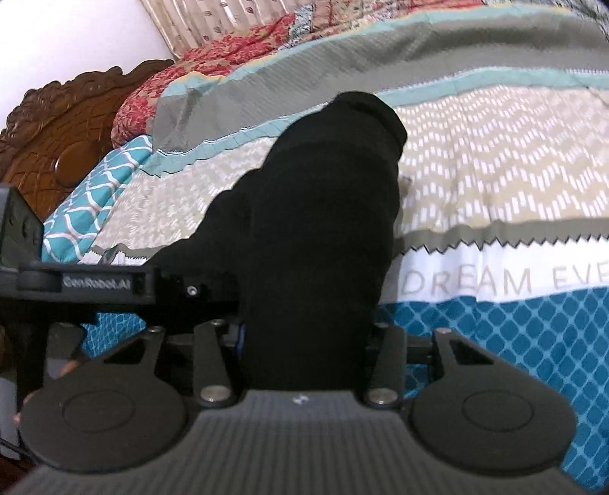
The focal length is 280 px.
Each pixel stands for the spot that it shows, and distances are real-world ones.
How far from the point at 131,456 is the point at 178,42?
1.704m

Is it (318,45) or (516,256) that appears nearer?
(516,256)

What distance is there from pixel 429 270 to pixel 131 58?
1.791m

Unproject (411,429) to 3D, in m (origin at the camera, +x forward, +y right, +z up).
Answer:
(0.046, 0.022, -0.037)

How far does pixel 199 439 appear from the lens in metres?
0.042

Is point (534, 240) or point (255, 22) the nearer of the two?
point (534, 240)

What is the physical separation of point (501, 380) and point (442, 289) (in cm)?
12.9

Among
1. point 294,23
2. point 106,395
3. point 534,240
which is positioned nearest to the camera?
point 106,395

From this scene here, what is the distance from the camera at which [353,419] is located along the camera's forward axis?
49mm

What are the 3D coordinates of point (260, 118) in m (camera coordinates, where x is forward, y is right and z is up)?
(0.578, -0.091, 0.279)

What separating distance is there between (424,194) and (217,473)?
0.855ft

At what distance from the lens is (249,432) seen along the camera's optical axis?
4.6 centimetres

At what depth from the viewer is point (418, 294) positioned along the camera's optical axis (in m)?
0.181

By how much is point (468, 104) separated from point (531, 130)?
11.3 centimetres

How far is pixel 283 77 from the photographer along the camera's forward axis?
0.554 meters

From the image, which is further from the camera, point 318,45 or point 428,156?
point 318,45

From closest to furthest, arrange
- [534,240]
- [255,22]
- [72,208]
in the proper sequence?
[534,240], [72,208], [255,22]

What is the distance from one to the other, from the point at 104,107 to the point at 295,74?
0.927m

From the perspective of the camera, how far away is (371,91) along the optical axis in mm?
468

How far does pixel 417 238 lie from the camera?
0.214 m

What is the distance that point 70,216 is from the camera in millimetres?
558

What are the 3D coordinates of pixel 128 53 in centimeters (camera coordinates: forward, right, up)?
(110.8, -99.1, 109.9)

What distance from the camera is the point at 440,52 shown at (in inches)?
14.86
